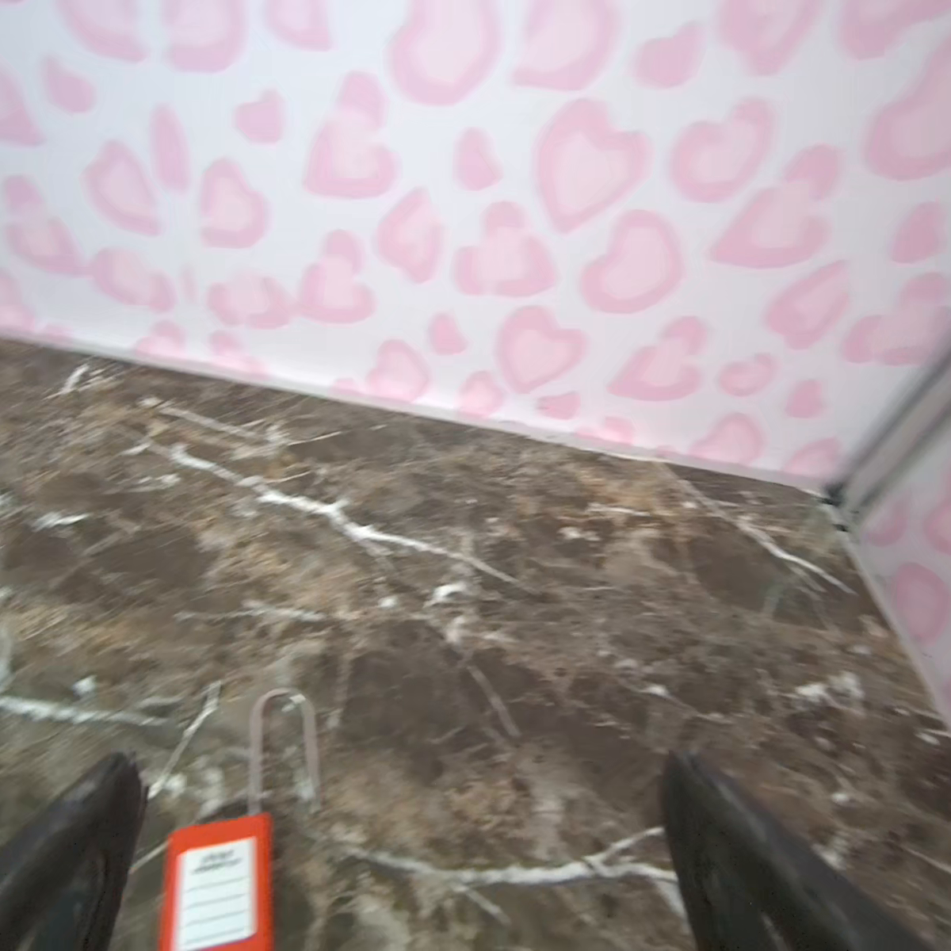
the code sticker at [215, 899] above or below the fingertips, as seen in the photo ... below
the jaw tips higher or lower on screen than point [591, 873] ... higher
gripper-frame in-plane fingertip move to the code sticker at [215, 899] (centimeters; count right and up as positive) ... (-6.9, -14.1)
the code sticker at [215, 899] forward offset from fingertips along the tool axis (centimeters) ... 5.4
